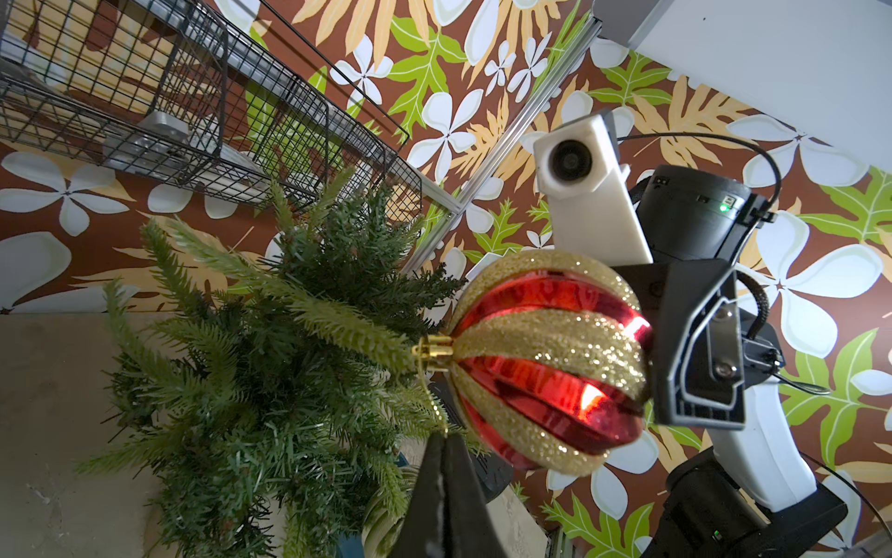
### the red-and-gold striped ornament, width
about 5.9 centimetres

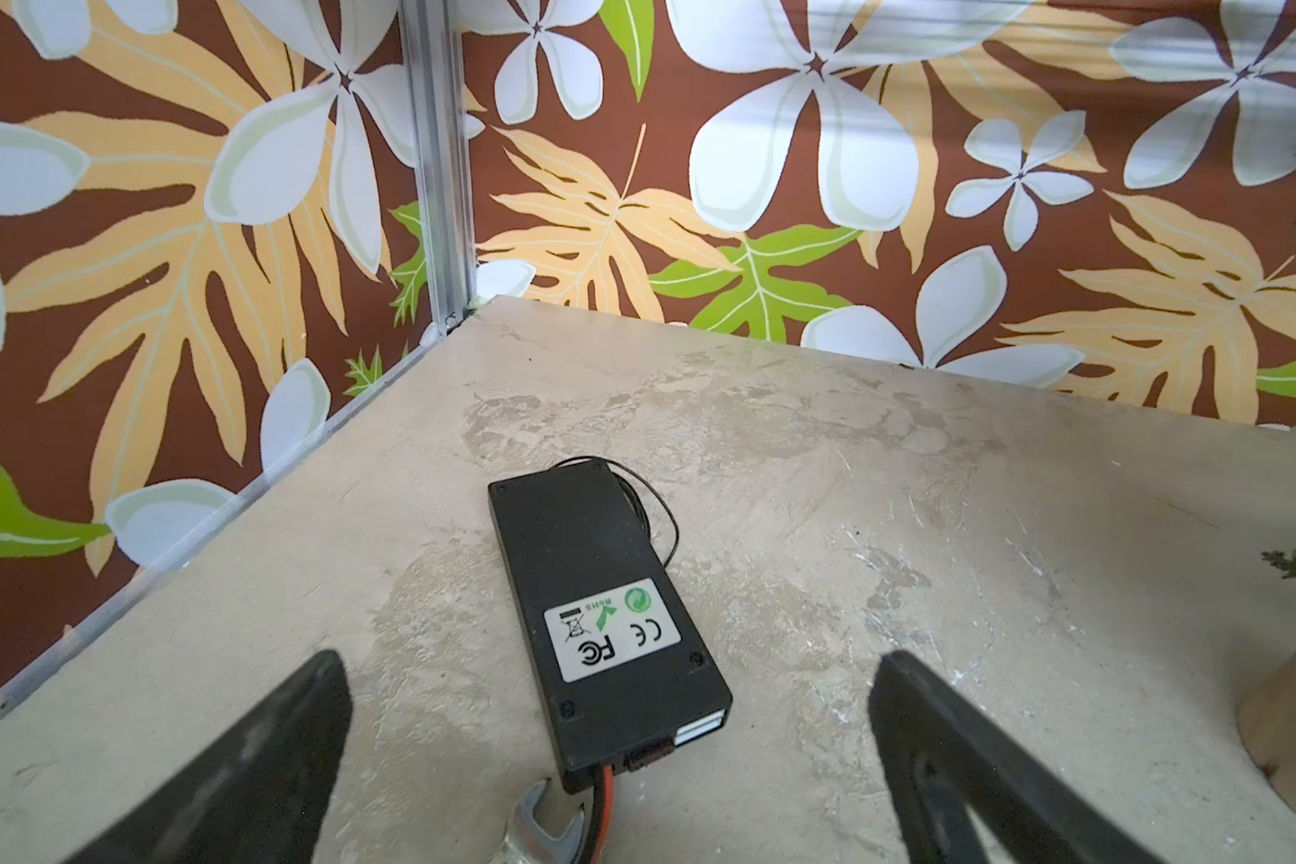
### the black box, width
about 6.7 centimetres

